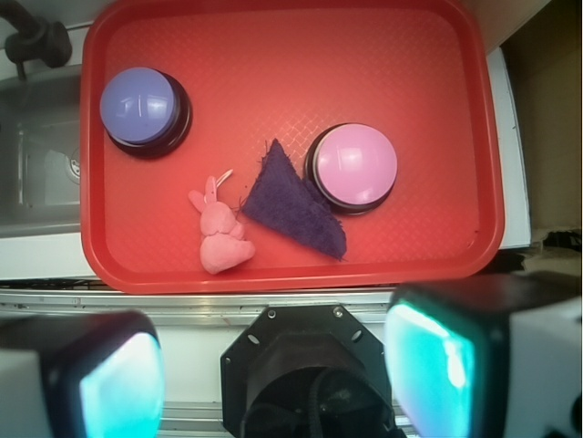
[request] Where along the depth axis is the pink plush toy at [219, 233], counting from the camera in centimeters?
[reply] ~27.3 cm
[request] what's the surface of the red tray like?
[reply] it has a fine, textured criss-cross pattern all over it.
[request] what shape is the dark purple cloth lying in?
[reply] roughly a triangle
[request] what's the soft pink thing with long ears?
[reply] it's a little bunny toy.
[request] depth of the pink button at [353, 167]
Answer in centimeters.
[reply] ~26.7 cm
